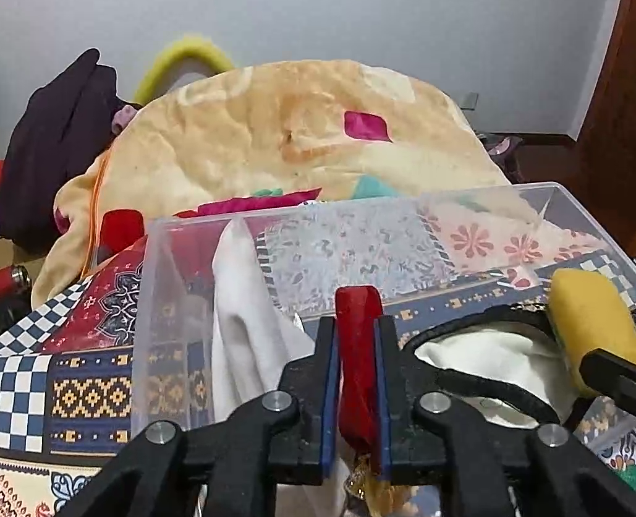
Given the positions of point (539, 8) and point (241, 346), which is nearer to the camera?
point (241, 346)

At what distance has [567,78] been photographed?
1.639 metres

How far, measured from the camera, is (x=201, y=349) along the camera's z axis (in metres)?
0.204

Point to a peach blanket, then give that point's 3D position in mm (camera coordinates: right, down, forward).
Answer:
(300, 124), at (-34, -230, 629)

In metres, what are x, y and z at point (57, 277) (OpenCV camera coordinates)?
(-0.347, 0.032, 0.418)

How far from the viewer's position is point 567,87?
1.679m

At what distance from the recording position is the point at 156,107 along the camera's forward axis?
66.2 centimetres

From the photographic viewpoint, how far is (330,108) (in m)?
0.650

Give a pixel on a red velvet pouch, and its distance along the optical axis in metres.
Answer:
[358, 328], 0.110 metres

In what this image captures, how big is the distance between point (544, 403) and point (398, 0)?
1.550 meters

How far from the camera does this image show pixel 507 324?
0.652 feet

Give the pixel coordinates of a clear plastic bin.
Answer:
(164, 266)

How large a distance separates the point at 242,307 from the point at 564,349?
147mm

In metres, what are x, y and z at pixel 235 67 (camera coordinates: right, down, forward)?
(-0.332, -0.719, 1.299)

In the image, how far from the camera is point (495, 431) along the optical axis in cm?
6.9

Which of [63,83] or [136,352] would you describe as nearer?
[136,352]

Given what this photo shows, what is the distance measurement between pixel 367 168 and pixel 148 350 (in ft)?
1.449

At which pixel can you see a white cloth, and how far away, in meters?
(244, 328), 0.123 meters

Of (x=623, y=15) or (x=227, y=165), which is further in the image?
(x=623, y=15)

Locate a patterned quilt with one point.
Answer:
(21, 371)

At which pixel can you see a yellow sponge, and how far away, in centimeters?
[593, 322], 13.9 centimeters

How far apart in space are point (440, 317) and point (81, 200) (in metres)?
0.543

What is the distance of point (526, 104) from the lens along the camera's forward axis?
1721 mm
